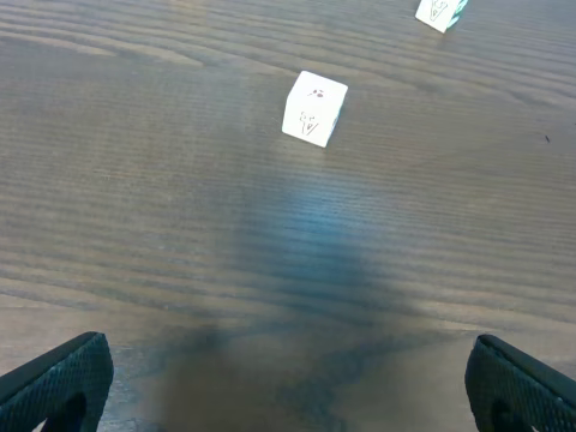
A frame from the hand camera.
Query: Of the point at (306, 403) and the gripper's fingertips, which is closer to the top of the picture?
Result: the gripper's fingertips
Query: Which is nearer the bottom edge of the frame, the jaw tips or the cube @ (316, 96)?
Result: the jaw tips
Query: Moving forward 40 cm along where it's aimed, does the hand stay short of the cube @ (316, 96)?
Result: no
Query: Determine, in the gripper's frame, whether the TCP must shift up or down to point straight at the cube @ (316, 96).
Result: up
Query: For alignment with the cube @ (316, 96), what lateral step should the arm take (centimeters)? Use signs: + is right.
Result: 1.8
